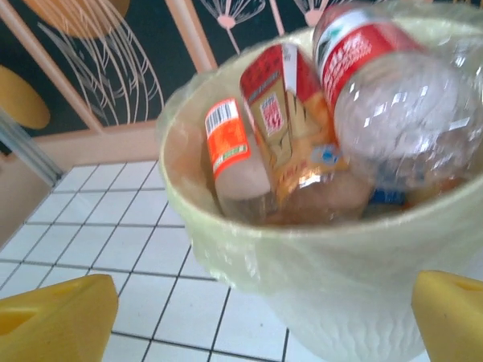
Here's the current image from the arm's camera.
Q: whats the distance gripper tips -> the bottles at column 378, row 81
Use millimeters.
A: Close to 112 mm.
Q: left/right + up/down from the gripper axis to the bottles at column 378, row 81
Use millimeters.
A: You'd move 55 mm to the right and 44 mm up.
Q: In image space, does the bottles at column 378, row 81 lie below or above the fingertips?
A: In the picture, the bottles at column 378, row 81 is above the fingertips.
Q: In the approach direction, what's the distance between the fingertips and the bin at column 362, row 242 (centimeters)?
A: Around 5 cm forward.
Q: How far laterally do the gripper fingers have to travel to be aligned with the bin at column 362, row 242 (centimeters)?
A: 5 cm to the right, more or less.
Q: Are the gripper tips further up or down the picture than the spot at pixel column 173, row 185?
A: In the picture, the gripper tips appear further down.
